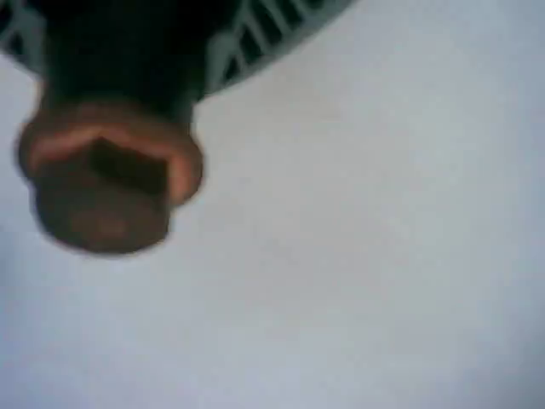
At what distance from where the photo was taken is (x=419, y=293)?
0.718 ft

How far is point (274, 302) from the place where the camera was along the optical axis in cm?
21.1

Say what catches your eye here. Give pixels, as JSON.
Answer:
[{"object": "copper bolt", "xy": [106, 182]}, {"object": "dark sleeve", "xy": [120, 77]}]

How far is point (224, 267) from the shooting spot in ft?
0.699
